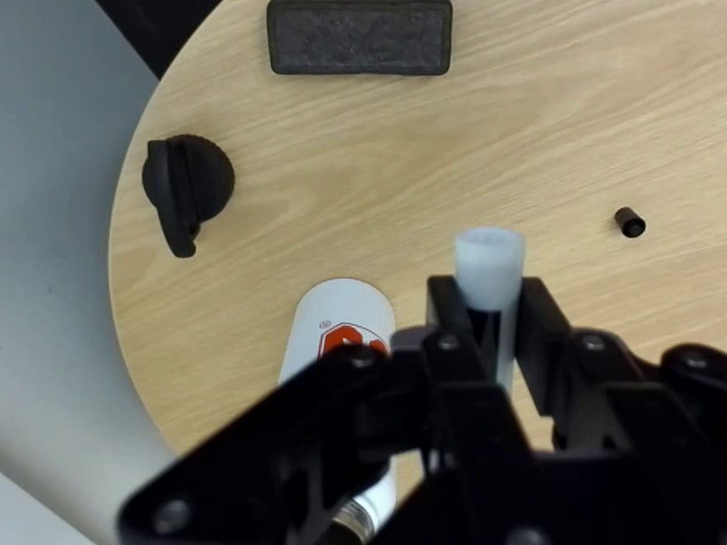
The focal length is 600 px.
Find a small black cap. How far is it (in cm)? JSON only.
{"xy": [629, 222], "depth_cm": 47.3}
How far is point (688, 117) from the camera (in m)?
0.453
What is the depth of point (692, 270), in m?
0.514
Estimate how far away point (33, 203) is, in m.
0.675
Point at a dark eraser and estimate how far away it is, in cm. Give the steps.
Pixel: (334, 34)
Opposite edges: (268, 35), (450, 35)
Size in pixels = 450 - 268 = 182 px
True size ~ 12.2 cm
Distance from the camera = focal length * true size / size in pixels = 600 * 12.2 / 182 = 40.2 cm
